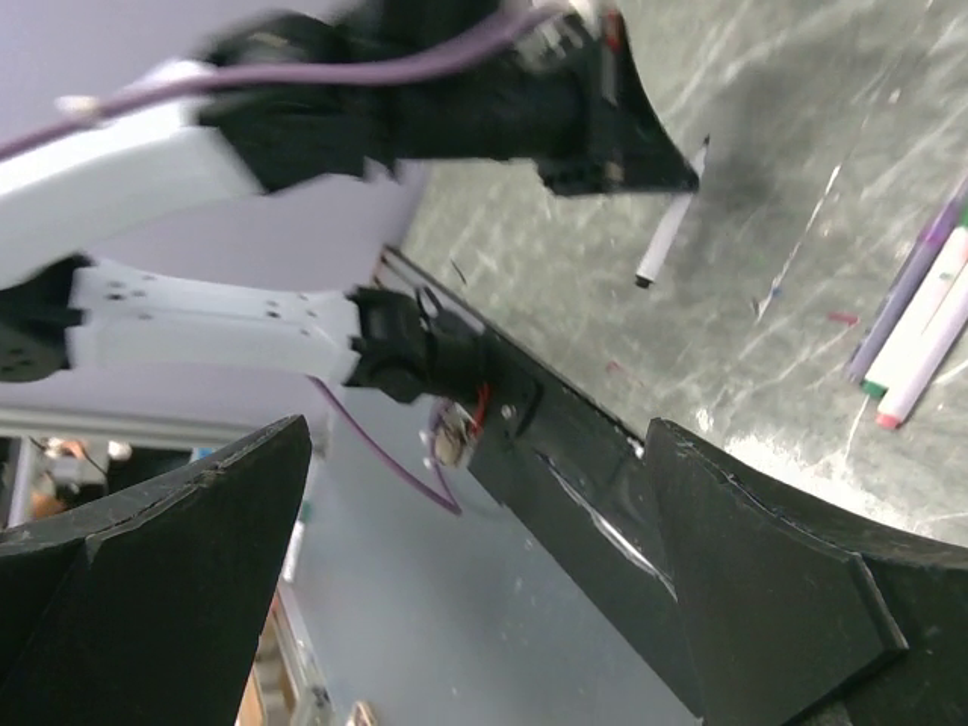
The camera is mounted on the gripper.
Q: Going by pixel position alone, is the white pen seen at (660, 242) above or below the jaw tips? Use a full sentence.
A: The white pen seen at (660, 242) appears above the jaw tips in the picture.
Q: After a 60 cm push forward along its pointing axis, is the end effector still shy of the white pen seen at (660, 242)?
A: No.
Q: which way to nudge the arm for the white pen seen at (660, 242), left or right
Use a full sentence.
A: The side of the gripper that the white pen seen at (660, 242) is on is the right.
